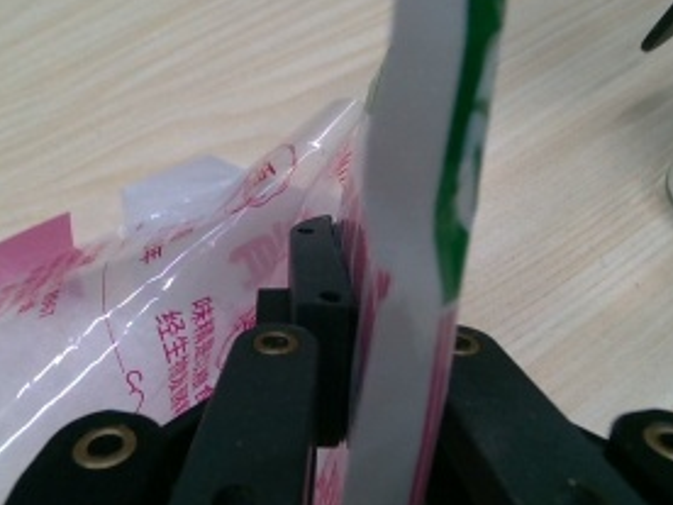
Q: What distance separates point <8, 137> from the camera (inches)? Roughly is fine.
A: 7 in
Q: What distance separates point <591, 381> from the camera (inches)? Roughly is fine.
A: 5 in
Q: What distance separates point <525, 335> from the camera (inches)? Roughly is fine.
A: 6 in
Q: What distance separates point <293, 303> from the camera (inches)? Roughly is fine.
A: 3 in
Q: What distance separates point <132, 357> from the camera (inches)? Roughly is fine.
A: 5 in
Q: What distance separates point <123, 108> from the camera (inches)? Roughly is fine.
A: 7 in
